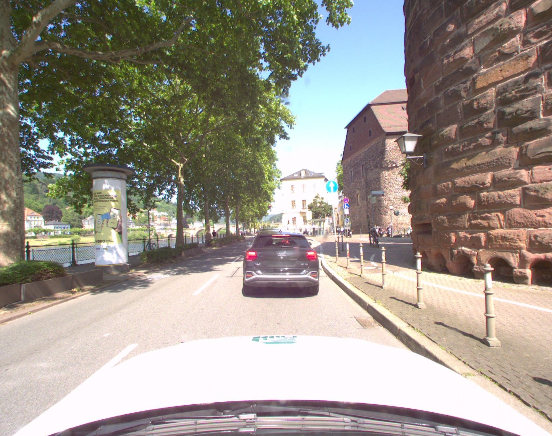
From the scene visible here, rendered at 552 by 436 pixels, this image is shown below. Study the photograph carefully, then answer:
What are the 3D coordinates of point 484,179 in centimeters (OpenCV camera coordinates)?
(452, -81, 620)

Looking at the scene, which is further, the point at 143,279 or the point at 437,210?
the point at 143,279

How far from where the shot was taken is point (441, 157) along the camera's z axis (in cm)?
724

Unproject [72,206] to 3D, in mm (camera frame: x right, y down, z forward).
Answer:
(-15284, -851, 20682)

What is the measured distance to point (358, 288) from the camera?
6.30 meters

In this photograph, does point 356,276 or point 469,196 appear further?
point 356,276

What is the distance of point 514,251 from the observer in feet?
19.0

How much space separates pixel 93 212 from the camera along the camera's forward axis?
36.0 ft

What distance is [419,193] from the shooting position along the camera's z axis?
8.24m

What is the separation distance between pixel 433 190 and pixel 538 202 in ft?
7.38

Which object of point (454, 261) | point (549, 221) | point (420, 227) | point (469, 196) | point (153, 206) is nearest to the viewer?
point (549, 221)

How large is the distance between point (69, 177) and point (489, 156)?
80.5 ft

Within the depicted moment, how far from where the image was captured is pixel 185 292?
22.4 feet

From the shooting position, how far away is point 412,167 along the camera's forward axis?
881 centimetres

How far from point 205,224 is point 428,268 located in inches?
927

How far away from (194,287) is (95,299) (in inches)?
97.0

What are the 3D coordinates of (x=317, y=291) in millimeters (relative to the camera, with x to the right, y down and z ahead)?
(919, 1608, 6144)

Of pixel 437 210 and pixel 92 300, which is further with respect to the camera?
pixel 437 210

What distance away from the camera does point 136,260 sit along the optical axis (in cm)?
1593

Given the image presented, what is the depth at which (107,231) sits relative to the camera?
10.9m

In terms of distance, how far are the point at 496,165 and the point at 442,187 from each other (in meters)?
1.27

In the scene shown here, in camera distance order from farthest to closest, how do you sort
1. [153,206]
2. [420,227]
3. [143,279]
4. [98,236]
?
[153,206], [98,236], [143,279], [420,227]

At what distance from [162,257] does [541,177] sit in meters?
14.1
